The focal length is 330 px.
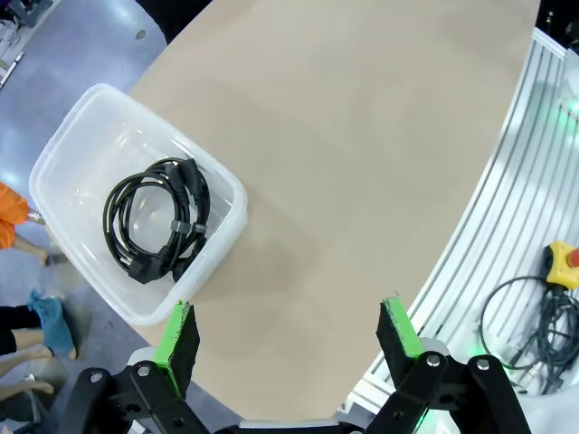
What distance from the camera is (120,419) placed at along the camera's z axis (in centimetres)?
8.8

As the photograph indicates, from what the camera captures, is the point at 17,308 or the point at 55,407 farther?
the point at 55,407

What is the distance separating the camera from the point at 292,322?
0.426m

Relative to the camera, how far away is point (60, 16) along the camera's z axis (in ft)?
6.461

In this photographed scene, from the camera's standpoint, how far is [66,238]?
14.61 inches

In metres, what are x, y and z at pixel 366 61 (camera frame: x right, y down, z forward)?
(0.130, -0.266, 0.486)

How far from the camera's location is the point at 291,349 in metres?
0.418

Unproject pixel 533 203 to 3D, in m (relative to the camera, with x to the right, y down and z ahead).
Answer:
(0.512, -0.040, 0.548)

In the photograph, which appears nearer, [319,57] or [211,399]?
[319,57]

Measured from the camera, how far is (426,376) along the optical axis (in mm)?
86

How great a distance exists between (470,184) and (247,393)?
438mm

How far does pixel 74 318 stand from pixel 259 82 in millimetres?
1570

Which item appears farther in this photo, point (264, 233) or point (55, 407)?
point (55, 407)

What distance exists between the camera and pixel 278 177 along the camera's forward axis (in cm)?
46.6

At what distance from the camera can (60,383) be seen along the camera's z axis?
4.472 ft

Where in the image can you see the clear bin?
(211, 270)

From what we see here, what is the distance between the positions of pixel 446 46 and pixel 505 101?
5.59 inches

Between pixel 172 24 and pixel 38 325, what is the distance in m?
1.546
